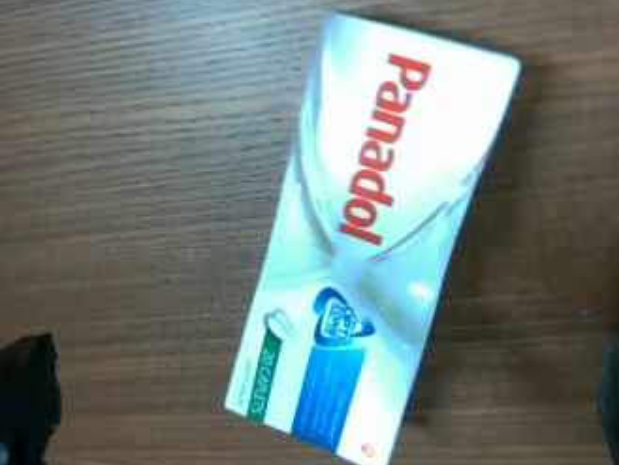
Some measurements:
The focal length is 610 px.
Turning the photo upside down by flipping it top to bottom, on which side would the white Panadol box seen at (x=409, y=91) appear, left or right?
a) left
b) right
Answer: b) right
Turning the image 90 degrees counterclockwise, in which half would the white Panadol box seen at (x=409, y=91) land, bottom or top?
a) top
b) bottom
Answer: a) top
